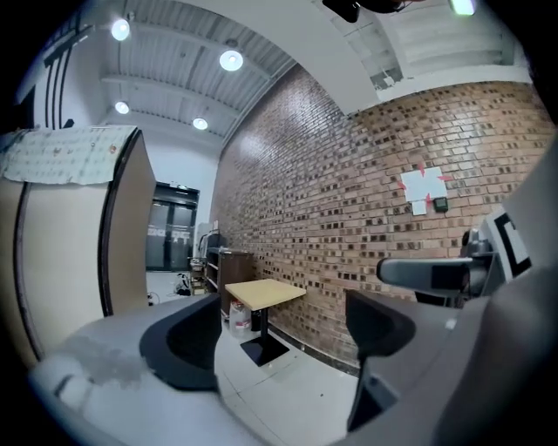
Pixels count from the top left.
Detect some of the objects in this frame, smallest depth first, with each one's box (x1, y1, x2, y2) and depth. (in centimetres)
- black trash bin: [251, 310, 261, 332]; 158.9 cm
- dark brown cabinet: [206, 247, 254, 319]; 163.0 cm
- round ceiling lamp: [193, 118, 208, 130]; 333.2 cm

